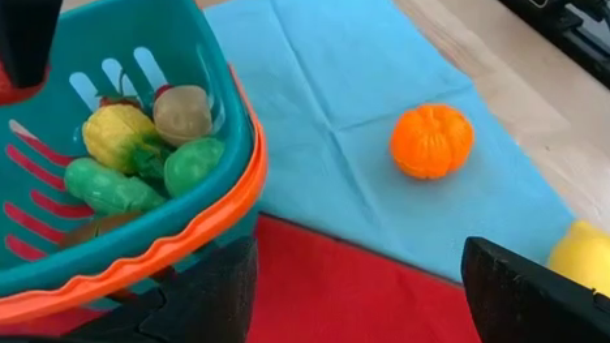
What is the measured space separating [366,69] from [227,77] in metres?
0.170

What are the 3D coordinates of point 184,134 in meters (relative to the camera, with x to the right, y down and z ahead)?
(-0.085, -0.026, 0.306)

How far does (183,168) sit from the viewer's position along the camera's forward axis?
0.874 ft

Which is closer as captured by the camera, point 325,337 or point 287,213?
point 325,337

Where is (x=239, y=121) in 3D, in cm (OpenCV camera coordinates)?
(-3.2, -2.4, 21.0)

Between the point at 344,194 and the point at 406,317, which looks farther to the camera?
the point at 344,194

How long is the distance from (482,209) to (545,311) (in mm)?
204

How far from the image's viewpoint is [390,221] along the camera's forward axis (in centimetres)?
26.6

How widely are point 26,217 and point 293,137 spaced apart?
184 millimetres

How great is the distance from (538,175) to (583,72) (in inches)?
4.67

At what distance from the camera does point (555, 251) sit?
21.6cm

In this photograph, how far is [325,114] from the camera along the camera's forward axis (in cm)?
33.8

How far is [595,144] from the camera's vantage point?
281 millimetres

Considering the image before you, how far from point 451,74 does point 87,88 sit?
0.298m

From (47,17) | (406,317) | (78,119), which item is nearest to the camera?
(47,17)

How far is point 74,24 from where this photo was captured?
0.325 m

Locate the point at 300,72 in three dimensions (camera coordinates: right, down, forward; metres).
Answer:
(-0.004, -0.087, 0.376)

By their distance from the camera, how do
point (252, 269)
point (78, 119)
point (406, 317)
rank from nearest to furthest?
point (252, 269) → point (406, 317) → point (78, 119)

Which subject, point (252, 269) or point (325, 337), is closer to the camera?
point (252, 269)

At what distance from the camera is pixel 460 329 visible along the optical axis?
216 millimetres

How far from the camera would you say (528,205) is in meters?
0.257

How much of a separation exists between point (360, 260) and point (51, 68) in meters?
0.278

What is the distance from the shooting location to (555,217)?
0.816 feet
